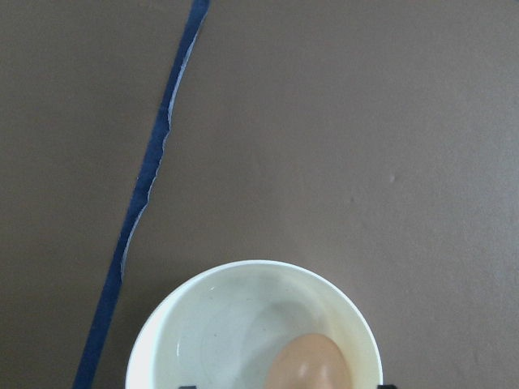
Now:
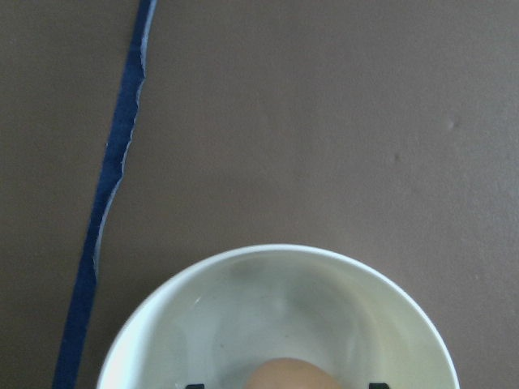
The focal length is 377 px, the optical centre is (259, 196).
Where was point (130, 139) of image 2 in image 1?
[156, 175]
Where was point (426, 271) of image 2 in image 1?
[370, 285]
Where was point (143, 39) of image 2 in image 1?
[171, 102]
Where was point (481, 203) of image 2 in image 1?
[412, 237]
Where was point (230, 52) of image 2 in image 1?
[234, 116]
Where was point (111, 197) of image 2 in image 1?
[138, 218]
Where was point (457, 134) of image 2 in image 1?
[397, 185]
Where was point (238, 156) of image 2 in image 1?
[235, 192]
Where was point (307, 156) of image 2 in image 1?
[287, 196]
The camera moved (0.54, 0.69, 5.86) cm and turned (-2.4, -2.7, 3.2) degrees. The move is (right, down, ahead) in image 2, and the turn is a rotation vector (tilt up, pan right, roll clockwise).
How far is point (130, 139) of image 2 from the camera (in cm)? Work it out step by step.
Match in image 1: (156, 175)
Lens distortion: small
Corrected for the turn = (156, 175) rotated by (2.4, 2.7, -3.2) degrees = (173, 165)
Disparity in x = 173 − 130 = 43 px
Pixels from centre = 173 − 259 = -86 px
Depth = (focal length × move right − pixels from centre × move ahead) ÷ disparity = (377 × 0.54 − (-86) × 5.86) ÷ 43 = (203.58 − (-503.96)) ÷ 43 = 707.54 ÷ 43 = 16.5 cm
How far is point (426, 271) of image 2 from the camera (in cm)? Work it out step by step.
Match in image 1: (370, 285)
Lens distortion: small
Corrected for the turn = (370, 285) rotated by (2.4, 2.7, -3.2) degrees = (393, 263)
Disparity in x = 393 − 426 = -33 px
Pixels from centre = 393 − 259 = 134 px
Depth = (focal length × move right − pixels from centre × move ahead) ÷ disparity = (377 × 0.54 − 134 × 5.86) ÷ (-33) = (203.58 − 785.24) ÷ (-33) = -581.66 ÷ (-33) = 17.6 cm
